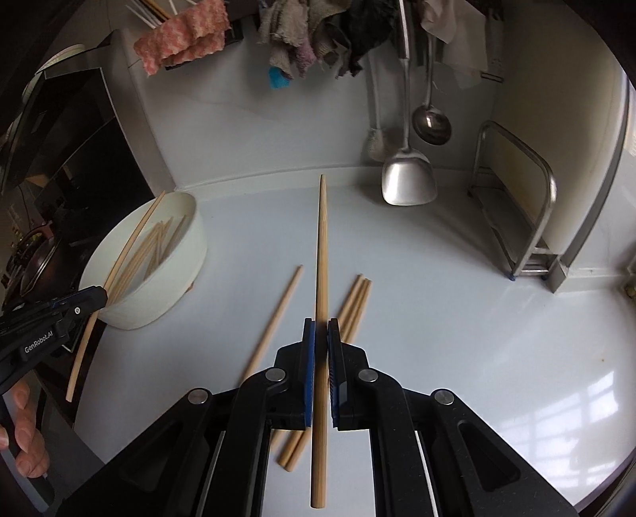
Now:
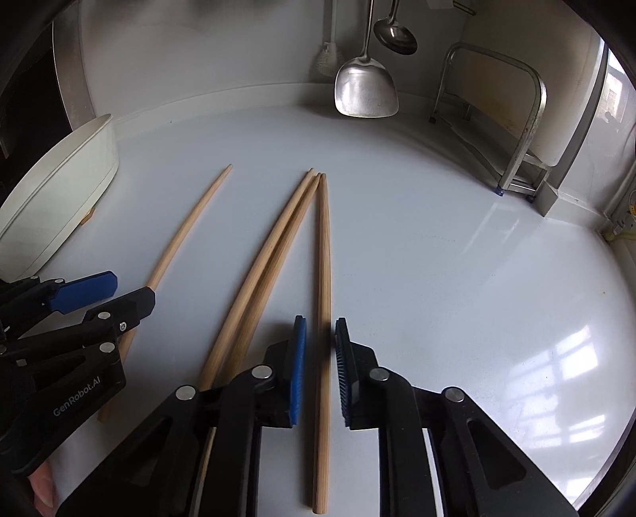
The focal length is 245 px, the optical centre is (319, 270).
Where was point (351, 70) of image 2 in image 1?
[394, 165]
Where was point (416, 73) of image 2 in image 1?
[454, 148]
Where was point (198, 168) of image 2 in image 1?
[278, 262]
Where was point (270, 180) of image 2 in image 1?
[332, 282]
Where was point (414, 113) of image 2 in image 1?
[454, 187]
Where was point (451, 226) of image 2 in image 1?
[456, 321]
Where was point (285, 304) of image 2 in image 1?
hidden
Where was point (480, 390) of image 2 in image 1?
hidden
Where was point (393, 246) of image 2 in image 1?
[407, 341]
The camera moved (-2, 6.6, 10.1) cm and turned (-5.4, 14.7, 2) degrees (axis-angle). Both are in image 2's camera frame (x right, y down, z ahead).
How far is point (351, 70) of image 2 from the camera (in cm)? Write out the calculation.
Match in image 1: (394, 165)
Lens distortion: too large to triangulate
Estimated depth ≈ 24.6 cm
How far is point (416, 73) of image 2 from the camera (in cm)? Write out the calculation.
Match in image 1: (454, 148)
Lens distortion: too large to triangulate
Estimated depth ≈ 29.1 cm
